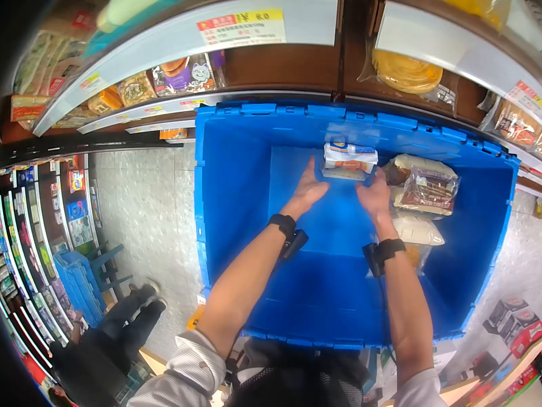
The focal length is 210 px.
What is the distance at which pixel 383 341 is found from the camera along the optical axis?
302mm

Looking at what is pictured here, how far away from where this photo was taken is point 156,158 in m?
1.289

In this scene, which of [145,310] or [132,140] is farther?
[145,310]

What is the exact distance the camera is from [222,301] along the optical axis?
26.7 cm

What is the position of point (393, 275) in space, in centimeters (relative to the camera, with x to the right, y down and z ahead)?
(19.9, 12.0, 28.5)

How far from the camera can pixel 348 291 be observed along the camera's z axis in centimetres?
46.8

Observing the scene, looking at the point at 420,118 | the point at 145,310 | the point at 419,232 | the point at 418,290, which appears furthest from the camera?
the point at 145,310

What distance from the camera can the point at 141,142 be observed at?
99.0cm

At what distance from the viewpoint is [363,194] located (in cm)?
39.1

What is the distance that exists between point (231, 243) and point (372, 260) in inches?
11.39

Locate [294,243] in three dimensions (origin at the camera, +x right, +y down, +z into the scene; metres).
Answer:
(0.046, 0.080, 0.405)

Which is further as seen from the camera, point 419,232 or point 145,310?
point 145,310

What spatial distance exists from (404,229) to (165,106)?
2.047 feet

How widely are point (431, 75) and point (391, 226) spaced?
0.275 meters

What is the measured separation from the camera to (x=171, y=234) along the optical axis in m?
1.377

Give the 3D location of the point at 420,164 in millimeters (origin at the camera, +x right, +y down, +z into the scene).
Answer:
(351, -96, 395)

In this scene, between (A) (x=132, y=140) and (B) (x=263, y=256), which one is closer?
(B) (x=263, y=256)

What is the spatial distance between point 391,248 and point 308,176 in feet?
0.724

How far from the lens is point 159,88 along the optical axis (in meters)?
0.299

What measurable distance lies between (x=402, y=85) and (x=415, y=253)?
0.452 m

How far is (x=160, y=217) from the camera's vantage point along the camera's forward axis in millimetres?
1379

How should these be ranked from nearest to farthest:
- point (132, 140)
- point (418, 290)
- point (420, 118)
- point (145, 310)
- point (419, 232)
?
point (420, 118)
point (418, 290)
point (419, 232)
point (132, 140)
point (145, 310)

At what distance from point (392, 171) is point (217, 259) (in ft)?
1.504
